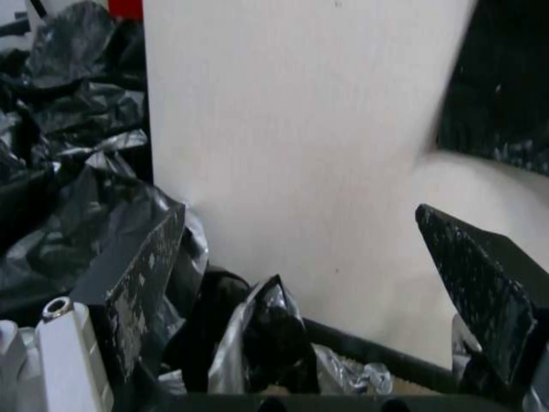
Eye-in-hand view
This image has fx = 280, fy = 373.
Looking through the camera, pixel (x=323, y=44) is about 0.375 m away.
The distance from the camera to pixel (x=315, y=87) comes out to 0.400 m.
The range from the camera to pixel (x=62, y=166) is 0.369 m.
Straight-line distance, pixel (x=215, y=213) to pixel (x=305, y=372): 0.267 m.
Weighing pixel (x=448, y=70) against pixel (x=215, y=213) for camera distance, the nearer is pixel (x=448, y=70).
The depth of pixel (x=48, y=152) is 0.419 m.
Along the camera's viewing axis, pixel (x=305, y=372) is 0.475 m out.
Straight-line distance, pixel (x=48, y=152) to pixel (x=62, y=166): 0.080 m.
